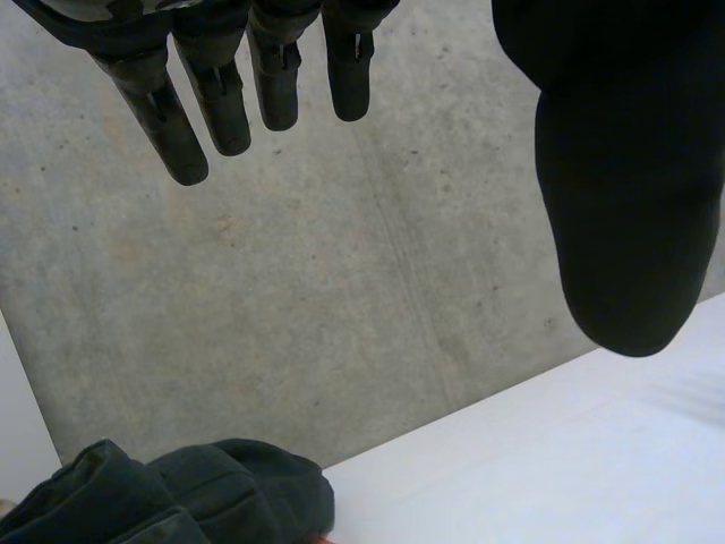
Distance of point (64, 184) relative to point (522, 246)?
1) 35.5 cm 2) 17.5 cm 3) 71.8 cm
3
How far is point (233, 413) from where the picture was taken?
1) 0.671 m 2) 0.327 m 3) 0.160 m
1
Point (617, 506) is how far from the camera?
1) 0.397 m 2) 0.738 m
1
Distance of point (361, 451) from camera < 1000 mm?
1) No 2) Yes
2
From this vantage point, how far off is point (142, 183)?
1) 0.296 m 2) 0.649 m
2
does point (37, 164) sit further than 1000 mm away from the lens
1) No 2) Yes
1
